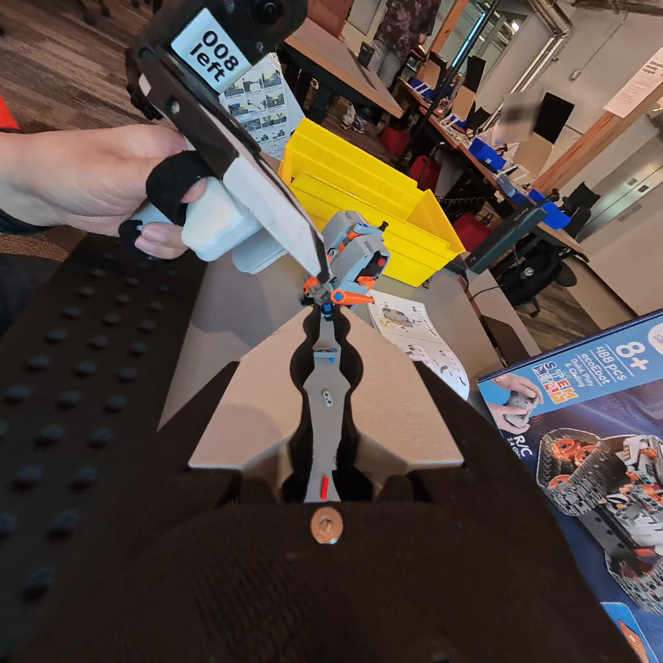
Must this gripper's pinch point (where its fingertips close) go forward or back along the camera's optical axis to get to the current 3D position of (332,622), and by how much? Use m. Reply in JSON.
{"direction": "back", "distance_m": 0.113}

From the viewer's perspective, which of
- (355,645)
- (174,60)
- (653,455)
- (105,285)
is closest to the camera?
(355,645)

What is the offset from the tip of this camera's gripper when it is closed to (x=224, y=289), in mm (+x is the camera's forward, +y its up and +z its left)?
(151, 33, 115)

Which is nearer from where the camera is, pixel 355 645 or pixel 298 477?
pixel 355 645

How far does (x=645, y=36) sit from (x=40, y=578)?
7.627 metres

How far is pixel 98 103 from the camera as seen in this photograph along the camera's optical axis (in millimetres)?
1595

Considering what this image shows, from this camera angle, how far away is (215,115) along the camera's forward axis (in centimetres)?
15.5

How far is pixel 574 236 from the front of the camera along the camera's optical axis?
8.370 feet

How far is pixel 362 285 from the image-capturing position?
0.981ft

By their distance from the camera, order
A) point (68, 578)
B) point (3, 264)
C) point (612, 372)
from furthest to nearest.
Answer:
point (3, 264) > point (612, 372) > point (68, 578)

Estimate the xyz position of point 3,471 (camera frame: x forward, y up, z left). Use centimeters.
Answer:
(14.1, -7.1, 16.7)

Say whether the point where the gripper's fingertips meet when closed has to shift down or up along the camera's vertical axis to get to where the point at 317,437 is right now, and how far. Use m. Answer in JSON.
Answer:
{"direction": "down", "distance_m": 0.110}

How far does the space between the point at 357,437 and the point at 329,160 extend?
0.559 metres

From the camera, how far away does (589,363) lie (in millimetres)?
314

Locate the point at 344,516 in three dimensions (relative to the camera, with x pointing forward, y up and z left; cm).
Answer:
(5.2, -3.4, -0.2)

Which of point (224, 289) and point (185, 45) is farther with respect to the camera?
point (224, 289)

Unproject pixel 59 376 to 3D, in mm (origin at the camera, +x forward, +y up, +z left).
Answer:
(175, -28, 171)

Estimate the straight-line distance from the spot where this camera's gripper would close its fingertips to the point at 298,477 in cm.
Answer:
15.1

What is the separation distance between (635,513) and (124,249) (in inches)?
20.46

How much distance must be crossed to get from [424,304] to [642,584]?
37.8cm

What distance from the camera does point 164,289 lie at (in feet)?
0.814

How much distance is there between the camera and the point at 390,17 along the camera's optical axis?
3019 millimetres

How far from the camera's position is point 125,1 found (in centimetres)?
278.0

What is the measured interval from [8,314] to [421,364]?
41.9cm

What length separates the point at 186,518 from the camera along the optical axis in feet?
0.180

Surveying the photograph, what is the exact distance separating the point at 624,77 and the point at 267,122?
6.390 meters

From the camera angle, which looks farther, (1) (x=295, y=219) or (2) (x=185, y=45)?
(2) (x=185, y=45)
